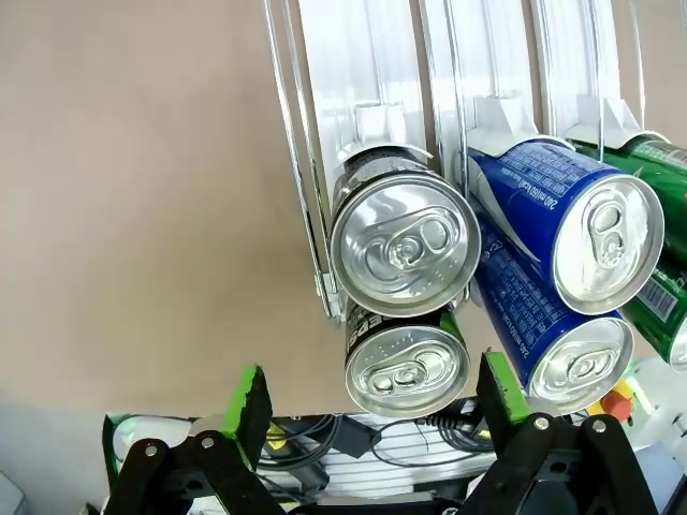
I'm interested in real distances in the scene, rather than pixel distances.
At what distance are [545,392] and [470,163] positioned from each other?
124 mm

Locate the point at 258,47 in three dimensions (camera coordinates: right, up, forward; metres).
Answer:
(-0.052, 0.131, 0.208)

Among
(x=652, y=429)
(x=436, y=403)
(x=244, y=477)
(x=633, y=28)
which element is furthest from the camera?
(x=652, y=429)

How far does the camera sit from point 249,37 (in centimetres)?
20.5

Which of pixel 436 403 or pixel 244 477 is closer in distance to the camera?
pixel 244 477

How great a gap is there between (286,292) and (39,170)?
0.228 metres

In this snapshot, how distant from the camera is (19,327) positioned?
1.006ft

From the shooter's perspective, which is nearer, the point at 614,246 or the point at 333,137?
the point at 614,246

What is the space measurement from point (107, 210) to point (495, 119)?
27.2 cm

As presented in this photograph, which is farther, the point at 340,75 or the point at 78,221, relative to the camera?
the point at 78,221

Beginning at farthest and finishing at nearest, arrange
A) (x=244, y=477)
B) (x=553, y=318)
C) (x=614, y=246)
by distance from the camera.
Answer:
(x=553, y=318) > (x=614, y=246) > (x=244, y=477)

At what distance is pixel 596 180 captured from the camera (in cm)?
10.4

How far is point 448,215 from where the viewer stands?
0.125 meters

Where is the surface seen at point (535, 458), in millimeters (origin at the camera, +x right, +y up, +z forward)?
(47, -48, 78)

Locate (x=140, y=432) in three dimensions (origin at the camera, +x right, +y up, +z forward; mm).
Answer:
(-313, -263, 503)

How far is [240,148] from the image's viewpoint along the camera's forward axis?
0.236m

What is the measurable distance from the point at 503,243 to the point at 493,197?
0.032m

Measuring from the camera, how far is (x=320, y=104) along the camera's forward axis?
21.7 centimetres

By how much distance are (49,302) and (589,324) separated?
40.2 centimetres

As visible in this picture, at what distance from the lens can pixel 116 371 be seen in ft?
1.054

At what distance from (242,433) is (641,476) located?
0.373ft

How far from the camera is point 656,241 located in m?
0.108

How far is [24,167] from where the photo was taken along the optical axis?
0.236m
